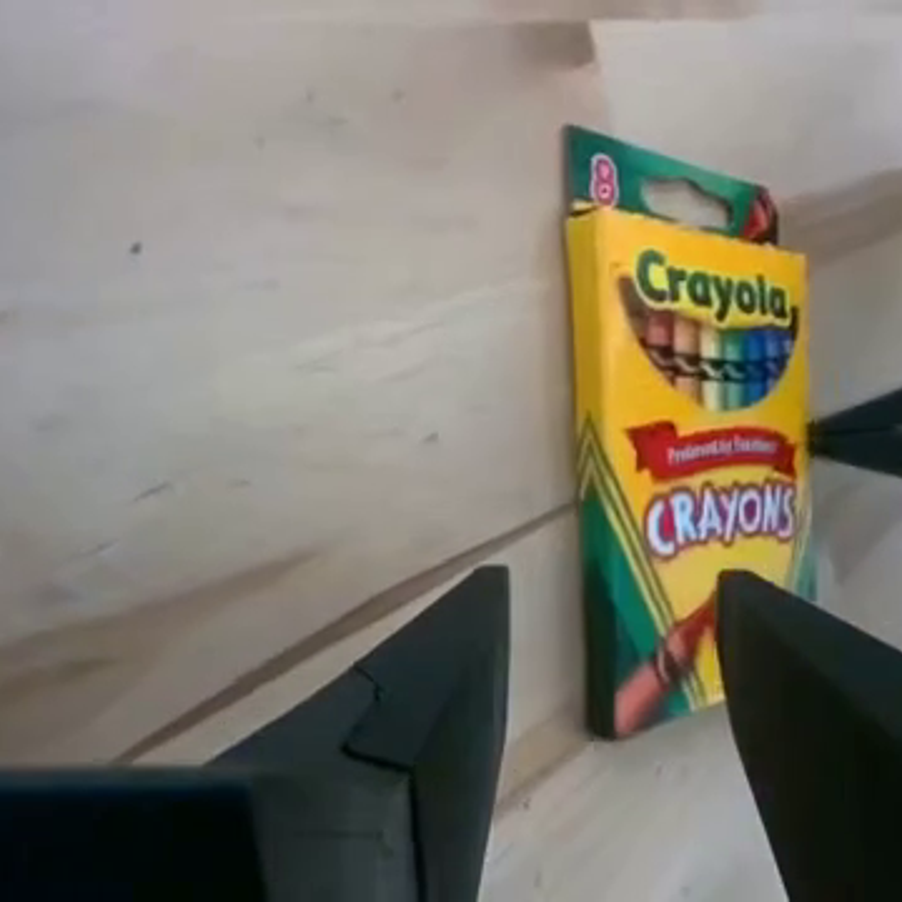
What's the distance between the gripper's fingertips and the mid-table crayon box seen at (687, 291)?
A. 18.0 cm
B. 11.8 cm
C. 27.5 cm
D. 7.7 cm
D

